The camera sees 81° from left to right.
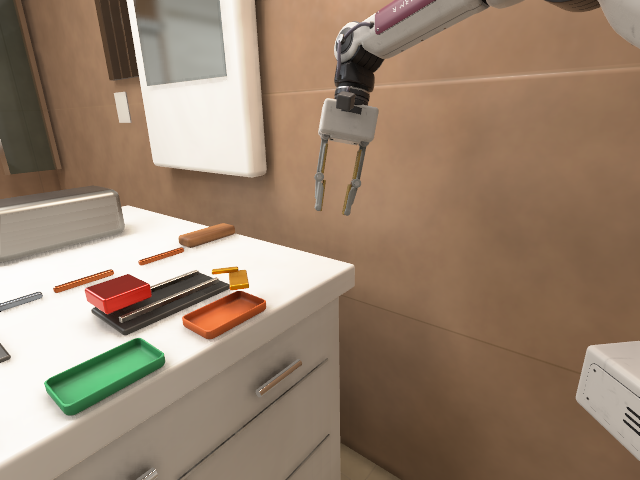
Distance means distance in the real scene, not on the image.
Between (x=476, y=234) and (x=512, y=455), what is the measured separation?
1.905ft

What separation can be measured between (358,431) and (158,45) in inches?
58.53

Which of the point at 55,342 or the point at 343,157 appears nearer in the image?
the point at 55,342

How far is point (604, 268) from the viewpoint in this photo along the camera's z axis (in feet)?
2.381

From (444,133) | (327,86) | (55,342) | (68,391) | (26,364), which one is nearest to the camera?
(68,391)

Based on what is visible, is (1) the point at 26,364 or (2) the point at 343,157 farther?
(2) the point at 343,157

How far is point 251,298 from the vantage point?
2.332 feet

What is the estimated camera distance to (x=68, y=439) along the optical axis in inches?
17.41

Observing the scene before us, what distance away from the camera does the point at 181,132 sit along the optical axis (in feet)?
4.400

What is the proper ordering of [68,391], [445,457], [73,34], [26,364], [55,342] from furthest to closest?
[73,34] > [445,457] > [55,342] > [26,364] > [68,391]

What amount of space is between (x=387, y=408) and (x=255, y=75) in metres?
1.095

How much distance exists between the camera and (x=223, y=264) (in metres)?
0.906

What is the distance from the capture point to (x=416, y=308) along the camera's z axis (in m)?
1.016

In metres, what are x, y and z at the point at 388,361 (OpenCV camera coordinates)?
(0.205, 0.364, 1.127)

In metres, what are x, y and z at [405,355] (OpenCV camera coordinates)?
(0.246, 0.332, 1.082)

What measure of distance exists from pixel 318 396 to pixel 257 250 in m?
0.400

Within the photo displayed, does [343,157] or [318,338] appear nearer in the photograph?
[318,338]

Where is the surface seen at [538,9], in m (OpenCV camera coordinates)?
(0.397, -0.419, 0.684)

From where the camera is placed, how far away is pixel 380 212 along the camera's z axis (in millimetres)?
1007

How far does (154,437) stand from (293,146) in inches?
32.54

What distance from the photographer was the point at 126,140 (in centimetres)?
177.2

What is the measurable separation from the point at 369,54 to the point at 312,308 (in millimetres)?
490

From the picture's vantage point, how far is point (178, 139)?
1.364 meters
